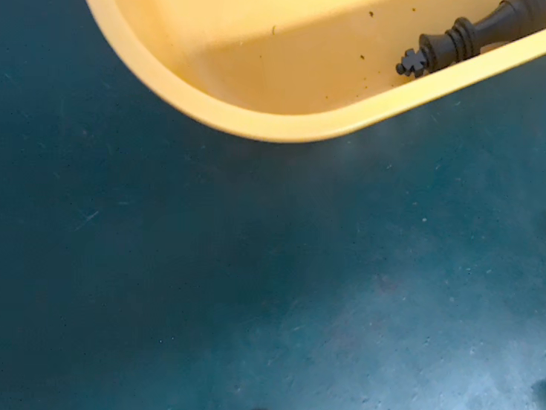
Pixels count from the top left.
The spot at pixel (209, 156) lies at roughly 0.192 m from the camera.
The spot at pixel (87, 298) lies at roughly 0.189 m from the camera.
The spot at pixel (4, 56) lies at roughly 0.197 m from the camera.
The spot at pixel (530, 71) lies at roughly 0.190 m from the camera.
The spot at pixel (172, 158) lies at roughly 0.192 m from the camera.
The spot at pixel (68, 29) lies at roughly 0.197 m from the camera.
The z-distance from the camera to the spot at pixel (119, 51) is 0.131 m.
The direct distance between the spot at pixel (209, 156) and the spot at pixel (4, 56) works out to 0.072 m.
